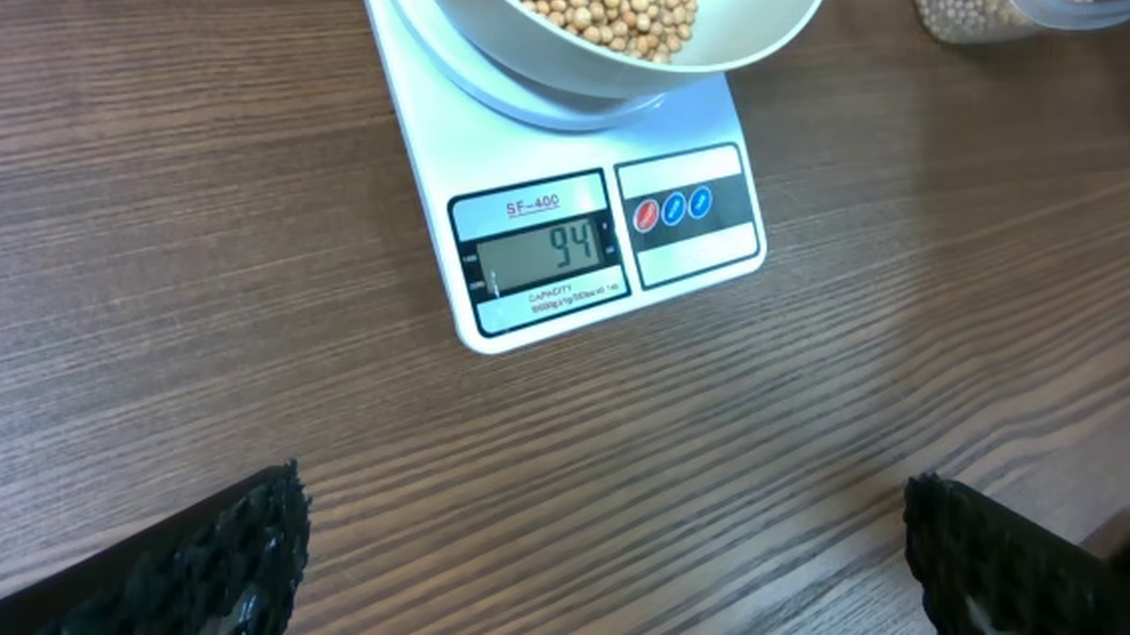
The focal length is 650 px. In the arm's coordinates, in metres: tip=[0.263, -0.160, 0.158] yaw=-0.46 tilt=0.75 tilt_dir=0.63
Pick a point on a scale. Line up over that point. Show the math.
Scale: pixel (591, 198)
Where the gripper would land: (442, 439)
Gap right in the image ≈ 0.052 m
Gap up in the image ≈ 0.098 m
Image right, in the arm's axes = (cos(yaw), sin(yaw)) = (cos(-0.46), sin(-0.46)) = (0.896, -0.444)
Image up, in the arm's axes = (-sin(yaw), cos(yaw)) = (0.444, 0.896)
Move = gap right × image right + gap up × image up = 0.052 × (0.896, -0.444) + 0.098 × (0.444, 0.896) = (0.090, 0.065) m
New position = tip + move = (0.263, -0.160) + (0.090, 0.065) = (0.353, -0.095) m
Length of the move = √(0.090² + 0.065²) = 0.111 m
Already lined up (within 0.02 m)? 0.111 ≥ 0.02, so no
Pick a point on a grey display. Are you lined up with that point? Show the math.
Grey display: pixel (552, 252)
Where the gripper would land: (442, 439)
Gap right in the image ≈ 0.036 m
Gap up in the image ≈ 0.074 m
Image right, in the arm's axes = (cos(yaw), sin(yaw)) = (cos(-0.46), sin(-0.46)) = (0.896, -0.444)
Image up, in the arm's axes = (-sin(yaw), cos(yaw)) = (0.444, 0.896)
Move = gap right × image right + gap up × image up = 0.036 × (0.896, -0.444) + 0.074 × (0.444, 0.896) = (0.065, 0.050) m
New position = tip + move = (0.263, -0.160) + (0.065, 0.050) = (0.328, -0.110) m
Length of the move = √(0.065² + 0.050²) = 0.082 m
Lined up (within 0.02 m)? 0.082 ≥ 0.02, so no
